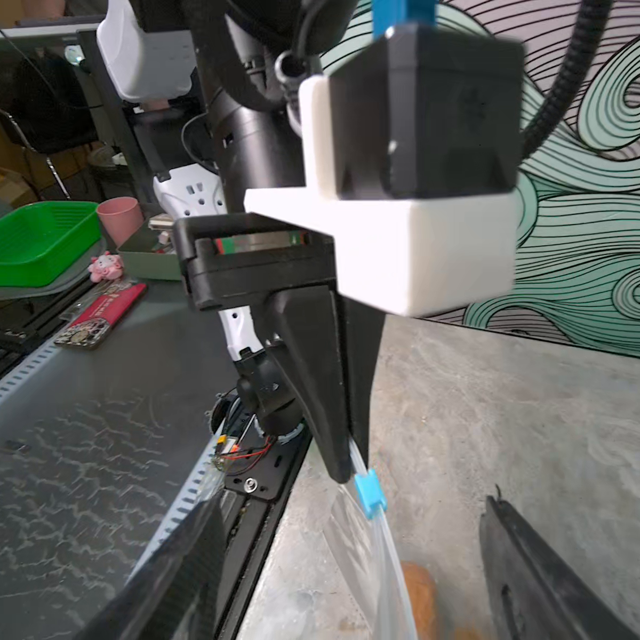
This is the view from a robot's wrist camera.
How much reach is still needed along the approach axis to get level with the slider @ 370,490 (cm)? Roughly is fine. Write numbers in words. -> three centimetres
